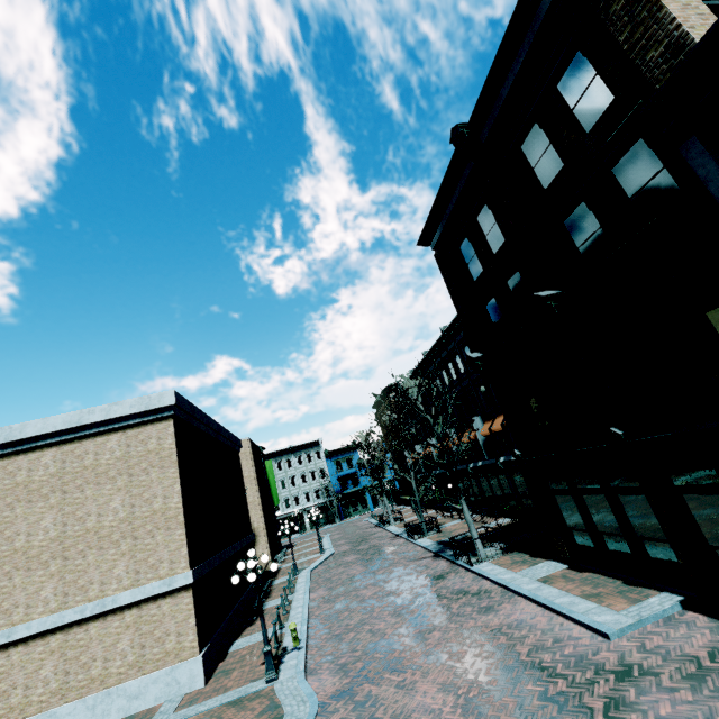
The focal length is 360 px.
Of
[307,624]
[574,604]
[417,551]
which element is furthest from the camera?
[417,551]

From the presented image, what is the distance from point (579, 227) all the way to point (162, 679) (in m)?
19.1

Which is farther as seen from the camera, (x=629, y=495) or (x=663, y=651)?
(x=629, y=495)

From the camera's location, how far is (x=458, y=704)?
25.2 feet

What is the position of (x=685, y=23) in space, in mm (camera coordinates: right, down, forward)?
(5968, -6153, 6574)

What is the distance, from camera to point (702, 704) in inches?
235

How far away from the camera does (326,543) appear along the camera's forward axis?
122ft

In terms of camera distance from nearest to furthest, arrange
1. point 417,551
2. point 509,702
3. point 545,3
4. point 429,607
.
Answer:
point 509,702, point 545,3, point 429,607, point 417,551

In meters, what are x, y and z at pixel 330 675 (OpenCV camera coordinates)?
(-0.84, 9.23, 10.49)

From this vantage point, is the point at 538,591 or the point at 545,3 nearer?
the point at 545,3

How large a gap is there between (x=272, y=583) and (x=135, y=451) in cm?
1628

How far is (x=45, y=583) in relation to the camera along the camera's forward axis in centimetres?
1254

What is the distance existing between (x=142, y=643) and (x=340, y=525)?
1685 inches

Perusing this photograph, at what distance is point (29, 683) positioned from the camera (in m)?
11.6

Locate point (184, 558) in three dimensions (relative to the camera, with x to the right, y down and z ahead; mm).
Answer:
(-6446, 7358, 13266)

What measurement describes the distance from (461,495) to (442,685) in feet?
32.2

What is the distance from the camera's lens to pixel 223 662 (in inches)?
535

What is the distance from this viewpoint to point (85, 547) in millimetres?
13039

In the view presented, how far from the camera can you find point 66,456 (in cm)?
1401

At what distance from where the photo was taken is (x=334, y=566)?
82.9 feet

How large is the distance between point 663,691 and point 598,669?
49.5 inches

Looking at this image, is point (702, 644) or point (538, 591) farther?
point (538, 591)

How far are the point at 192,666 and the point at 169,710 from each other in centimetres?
122
